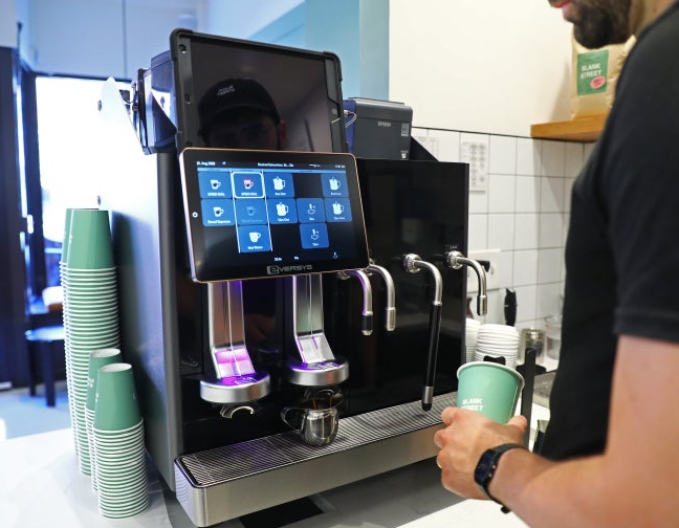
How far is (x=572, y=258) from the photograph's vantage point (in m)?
0.48

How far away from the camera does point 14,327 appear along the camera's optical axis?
3569 mm

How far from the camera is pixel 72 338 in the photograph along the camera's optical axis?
0.95m

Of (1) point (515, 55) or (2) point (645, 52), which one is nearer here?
(2) point (645, 52)

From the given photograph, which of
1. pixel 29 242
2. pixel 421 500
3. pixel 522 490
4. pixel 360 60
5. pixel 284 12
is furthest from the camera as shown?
pixel 29 242

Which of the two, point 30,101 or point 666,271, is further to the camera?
point 30,101

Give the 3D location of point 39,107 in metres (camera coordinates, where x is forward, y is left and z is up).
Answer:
(3.84, 2.07, 1.08)

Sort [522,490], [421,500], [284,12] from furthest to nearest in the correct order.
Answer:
[284,12]
[421,500]
[522,490]

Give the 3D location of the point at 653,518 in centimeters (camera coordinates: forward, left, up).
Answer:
(36, -20, -16)

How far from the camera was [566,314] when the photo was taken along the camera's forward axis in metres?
0.52

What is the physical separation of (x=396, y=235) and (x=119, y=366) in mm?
490

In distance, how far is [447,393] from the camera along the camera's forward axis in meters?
1.08

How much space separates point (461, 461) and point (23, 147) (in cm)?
407

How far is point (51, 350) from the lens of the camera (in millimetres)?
3413

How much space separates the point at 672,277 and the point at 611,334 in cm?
14

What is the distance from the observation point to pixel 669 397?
13.4 inches

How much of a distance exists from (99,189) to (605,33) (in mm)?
935

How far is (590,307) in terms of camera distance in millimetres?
478

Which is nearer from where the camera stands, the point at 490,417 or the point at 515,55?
the point at 490,417

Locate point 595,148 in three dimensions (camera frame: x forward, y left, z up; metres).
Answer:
(0.41, -0.19, 0.09)

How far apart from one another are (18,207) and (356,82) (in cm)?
295

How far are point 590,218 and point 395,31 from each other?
1042 mm

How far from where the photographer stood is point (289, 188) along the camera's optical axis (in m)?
0.80
